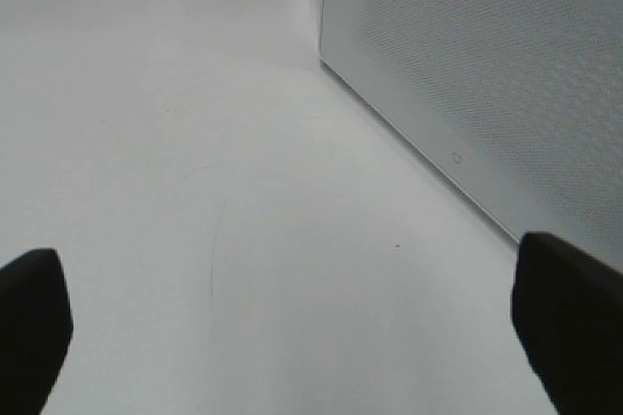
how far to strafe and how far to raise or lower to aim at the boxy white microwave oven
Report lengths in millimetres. 128 right / 23 up
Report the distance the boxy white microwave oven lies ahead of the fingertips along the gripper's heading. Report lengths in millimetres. 249
